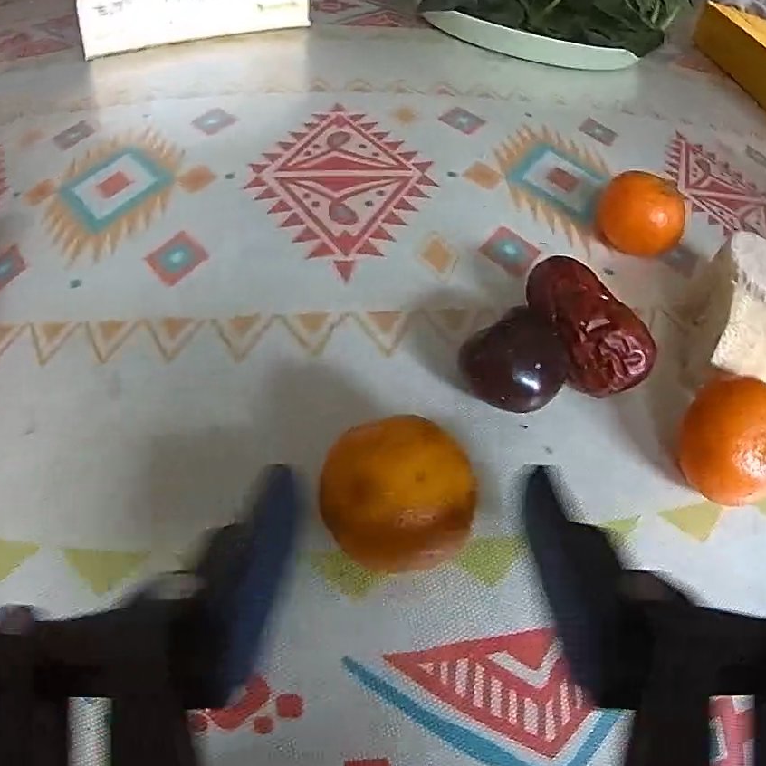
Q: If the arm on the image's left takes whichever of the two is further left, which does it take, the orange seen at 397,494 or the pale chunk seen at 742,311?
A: the orange
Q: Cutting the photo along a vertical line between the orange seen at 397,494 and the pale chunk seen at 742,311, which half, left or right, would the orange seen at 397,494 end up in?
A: left
